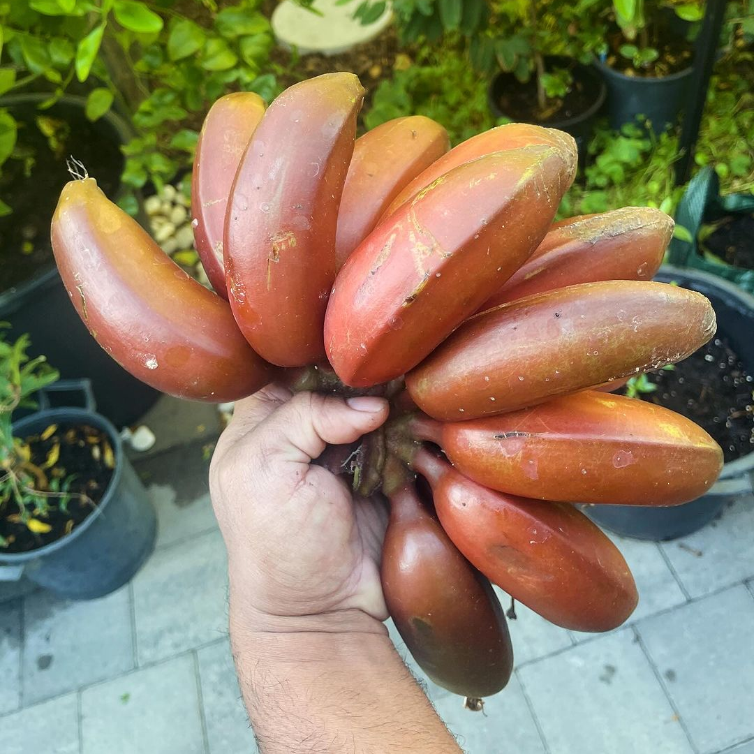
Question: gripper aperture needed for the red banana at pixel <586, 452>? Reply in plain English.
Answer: 47 mm or so.

